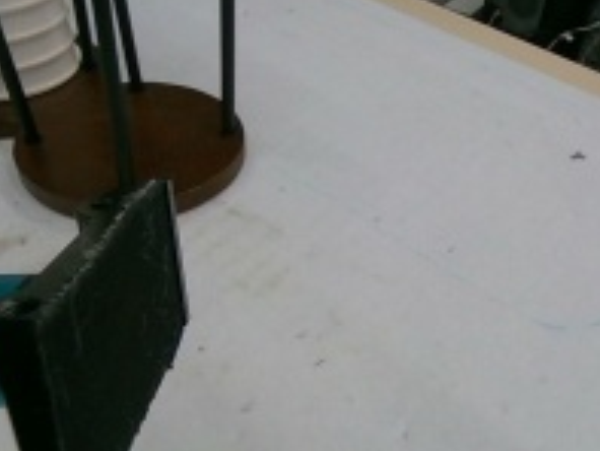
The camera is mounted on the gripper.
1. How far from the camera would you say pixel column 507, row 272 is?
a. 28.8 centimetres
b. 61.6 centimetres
a.
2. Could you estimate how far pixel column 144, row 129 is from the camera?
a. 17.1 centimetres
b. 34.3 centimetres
b.
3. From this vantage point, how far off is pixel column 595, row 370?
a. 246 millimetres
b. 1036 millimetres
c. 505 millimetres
a.
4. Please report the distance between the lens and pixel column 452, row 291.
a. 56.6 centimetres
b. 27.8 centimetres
b.
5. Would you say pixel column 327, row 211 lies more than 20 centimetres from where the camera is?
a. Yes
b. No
a.
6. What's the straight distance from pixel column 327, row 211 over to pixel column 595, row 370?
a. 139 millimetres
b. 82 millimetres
a.
